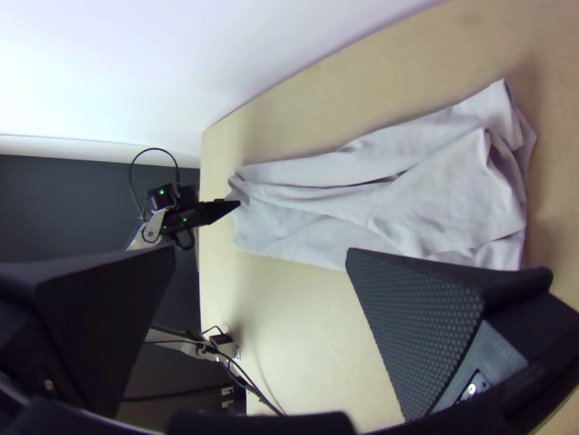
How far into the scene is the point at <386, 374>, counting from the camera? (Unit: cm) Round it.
The point at <386, 374> sits about 34 cm away.

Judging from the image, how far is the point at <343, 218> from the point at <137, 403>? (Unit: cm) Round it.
~158 cm

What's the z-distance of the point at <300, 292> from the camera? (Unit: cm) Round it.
I'd say 50 cm.

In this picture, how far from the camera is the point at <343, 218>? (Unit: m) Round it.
The depth is 0.41 m.

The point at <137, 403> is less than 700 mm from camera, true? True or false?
false

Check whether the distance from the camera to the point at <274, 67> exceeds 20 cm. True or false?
true

